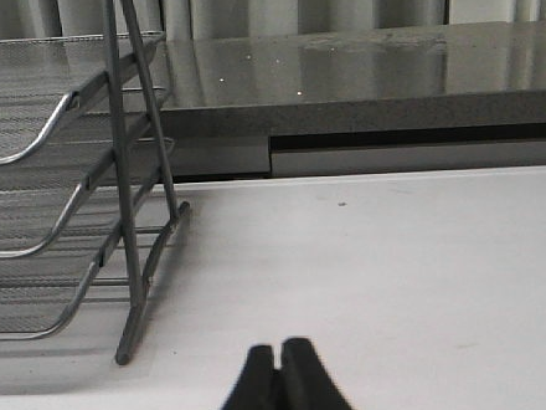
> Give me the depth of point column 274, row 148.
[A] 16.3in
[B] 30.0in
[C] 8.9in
[B]
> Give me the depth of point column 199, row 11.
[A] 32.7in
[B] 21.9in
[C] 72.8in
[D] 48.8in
[D]
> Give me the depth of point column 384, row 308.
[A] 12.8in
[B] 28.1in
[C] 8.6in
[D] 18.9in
[D]
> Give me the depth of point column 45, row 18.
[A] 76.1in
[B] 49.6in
[B]
